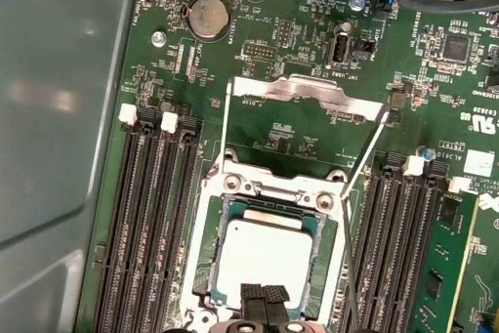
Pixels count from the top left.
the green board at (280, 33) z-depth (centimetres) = 19
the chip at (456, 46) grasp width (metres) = 0.01
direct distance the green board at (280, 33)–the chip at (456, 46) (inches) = 3
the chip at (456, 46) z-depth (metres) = 0.19
